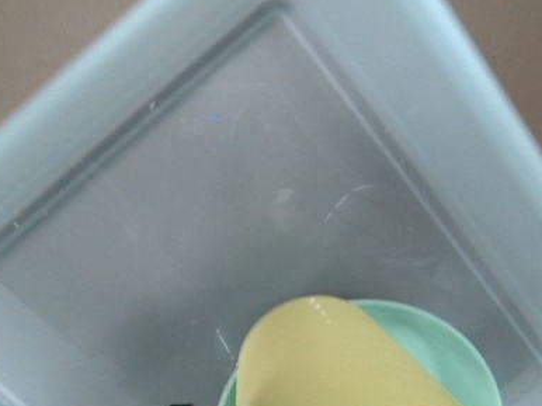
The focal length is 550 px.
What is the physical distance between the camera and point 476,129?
0.247 metres

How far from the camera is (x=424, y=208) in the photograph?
25.4 centimetres

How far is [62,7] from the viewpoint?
0.734 feet

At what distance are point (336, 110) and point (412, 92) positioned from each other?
0.034 metres

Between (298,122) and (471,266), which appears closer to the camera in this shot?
(298,122)

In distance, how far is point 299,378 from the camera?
0.166 m

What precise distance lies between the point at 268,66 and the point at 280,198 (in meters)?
0.058

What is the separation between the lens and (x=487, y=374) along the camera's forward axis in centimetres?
23.9

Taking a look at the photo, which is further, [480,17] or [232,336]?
[232,336]

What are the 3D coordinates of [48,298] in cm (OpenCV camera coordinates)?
(-10.2, 4.4, 24.9)

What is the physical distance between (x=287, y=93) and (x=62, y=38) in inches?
3.75

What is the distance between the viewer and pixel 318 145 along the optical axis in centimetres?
24.4

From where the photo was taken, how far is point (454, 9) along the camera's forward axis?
0.772 ft

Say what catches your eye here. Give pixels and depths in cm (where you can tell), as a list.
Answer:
- mint-green bowl [462,365]: 24.7 cm
- yellow cup [341,380]: 15.5 cm
- clear bin [104,212]

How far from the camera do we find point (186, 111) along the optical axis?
237 mm

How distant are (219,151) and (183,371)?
0.358 ft

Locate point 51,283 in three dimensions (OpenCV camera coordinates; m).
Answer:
(-0.100, 0.037, 0.247)
